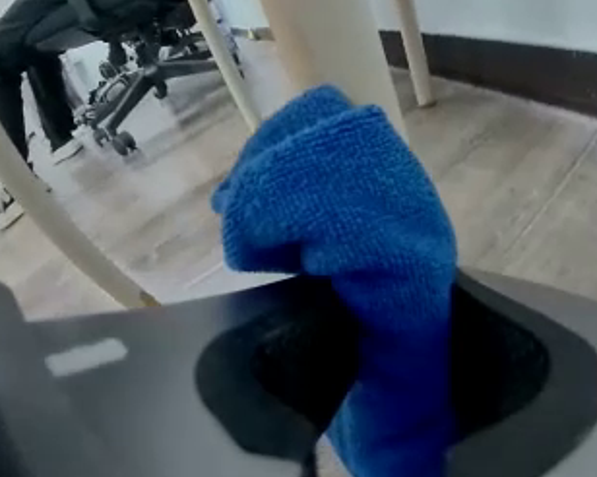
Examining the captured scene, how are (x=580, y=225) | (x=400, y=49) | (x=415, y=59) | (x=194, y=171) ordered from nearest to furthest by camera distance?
1. (x=580, y=225)
2. (x=415, y=59)
3. (x=400, y=49)
4. (x=194, y=171)

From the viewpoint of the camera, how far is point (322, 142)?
75 mm

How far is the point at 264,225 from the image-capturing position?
83 millimetres

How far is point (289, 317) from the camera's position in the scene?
0.08 metres

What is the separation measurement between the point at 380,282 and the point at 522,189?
0.23 m

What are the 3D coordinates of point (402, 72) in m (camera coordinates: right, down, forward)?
(0.185, -0.312, 0.475)

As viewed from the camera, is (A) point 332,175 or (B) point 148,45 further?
(B) point 148,45

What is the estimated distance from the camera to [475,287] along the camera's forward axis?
8.1 cm

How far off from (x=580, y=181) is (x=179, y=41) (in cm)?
124.8

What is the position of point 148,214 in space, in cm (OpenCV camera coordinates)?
(-25.7, -2.8, 52.8)

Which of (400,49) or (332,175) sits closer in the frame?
(332,175)

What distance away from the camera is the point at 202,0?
0.36 m

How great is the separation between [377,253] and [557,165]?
0.878 feet

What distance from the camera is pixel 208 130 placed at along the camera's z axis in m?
0.69

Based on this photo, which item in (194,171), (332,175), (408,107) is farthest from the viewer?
(194,171)

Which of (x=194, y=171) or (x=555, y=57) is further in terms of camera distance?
(x=194, y=171)

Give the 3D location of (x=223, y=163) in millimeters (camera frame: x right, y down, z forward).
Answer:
(-133, -122, 524)

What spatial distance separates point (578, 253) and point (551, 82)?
22.5cm

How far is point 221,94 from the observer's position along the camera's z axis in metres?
0.90

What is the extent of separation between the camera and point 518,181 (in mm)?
225

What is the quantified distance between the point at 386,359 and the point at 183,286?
0.31m

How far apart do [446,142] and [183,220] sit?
1.259ft

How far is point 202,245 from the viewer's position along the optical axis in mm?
394
